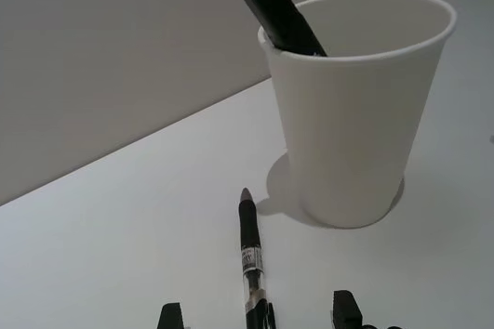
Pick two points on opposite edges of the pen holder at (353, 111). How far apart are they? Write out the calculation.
True size: about 8.0 cm
Edge pixels: (271, 74), (418, 124)
Size in pixels = sqrt((418 - 271)^2 + (124 - 74)^2) = 155 px
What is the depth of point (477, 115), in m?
0.315
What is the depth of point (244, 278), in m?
0.216
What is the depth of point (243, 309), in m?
0.213
